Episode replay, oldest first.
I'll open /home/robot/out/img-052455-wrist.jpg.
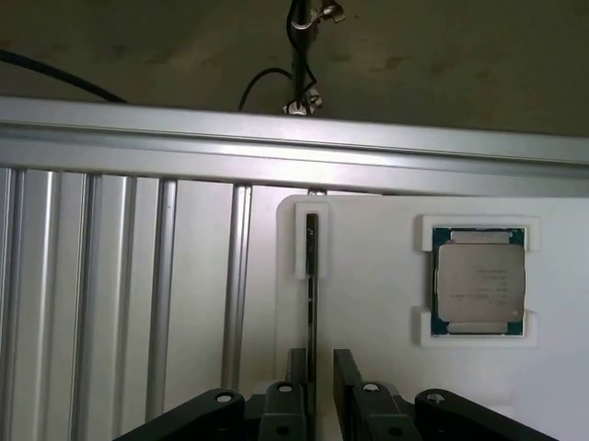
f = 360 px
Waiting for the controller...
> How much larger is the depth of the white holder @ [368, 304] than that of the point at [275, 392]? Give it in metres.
0.079 m
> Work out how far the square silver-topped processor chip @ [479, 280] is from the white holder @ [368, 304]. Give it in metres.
0.054 m
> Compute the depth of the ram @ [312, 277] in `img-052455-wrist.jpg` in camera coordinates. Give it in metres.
0.168 m
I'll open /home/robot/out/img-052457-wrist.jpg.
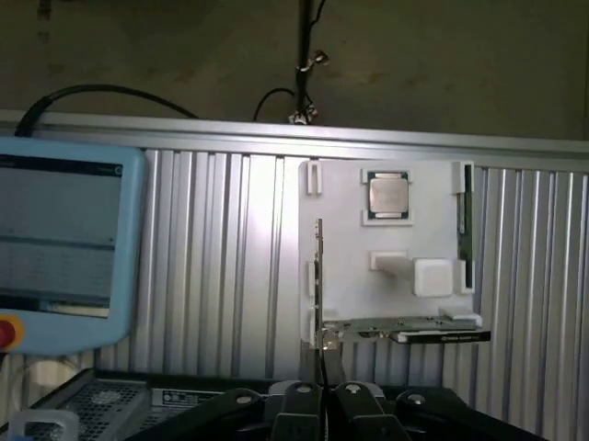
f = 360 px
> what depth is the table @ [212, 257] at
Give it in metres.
0.418 m
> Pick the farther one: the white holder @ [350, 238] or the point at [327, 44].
the point at [327, 44]
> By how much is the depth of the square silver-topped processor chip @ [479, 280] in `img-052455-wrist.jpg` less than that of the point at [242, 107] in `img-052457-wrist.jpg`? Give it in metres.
1.116 m
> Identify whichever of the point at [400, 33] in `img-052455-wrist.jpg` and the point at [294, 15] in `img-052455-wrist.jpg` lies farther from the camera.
the point at [400, 33] in `img-052455-wrist.jpg`
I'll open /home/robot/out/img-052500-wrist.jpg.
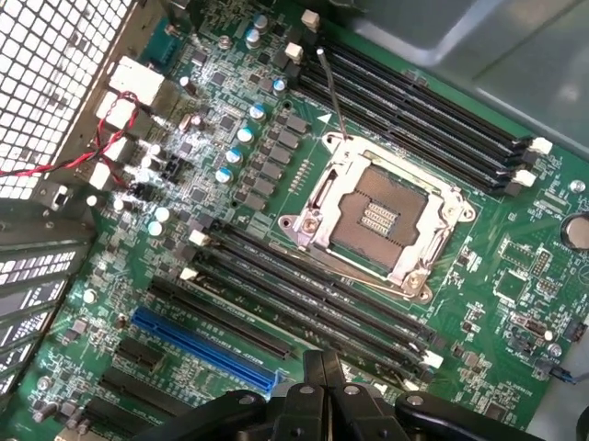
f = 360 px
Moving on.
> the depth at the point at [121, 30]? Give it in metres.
0.178 m
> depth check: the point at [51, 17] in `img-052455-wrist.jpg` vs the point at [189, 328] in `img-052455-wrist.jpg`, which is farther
the point at [51, 17] in `img-052455-wrist.jpg`
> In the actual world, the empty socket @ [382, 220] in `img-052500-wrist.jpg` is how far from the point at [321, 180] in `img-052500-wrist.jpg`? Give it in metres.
0.044 m
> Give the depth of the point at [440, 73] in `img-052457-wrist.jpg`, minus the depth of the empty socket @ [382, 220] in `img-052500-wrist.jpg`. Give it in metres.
1.094 m
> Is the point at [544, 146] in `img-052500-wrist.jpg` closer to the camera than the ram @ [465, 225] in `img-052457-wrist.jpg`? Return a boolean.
true
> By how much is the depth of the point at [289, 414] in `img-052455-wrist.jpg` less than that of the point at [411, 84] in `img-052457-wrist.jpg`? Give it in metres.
1.217 m
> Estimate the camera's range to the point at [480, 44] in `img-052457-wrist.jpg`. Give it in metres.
1.320 m
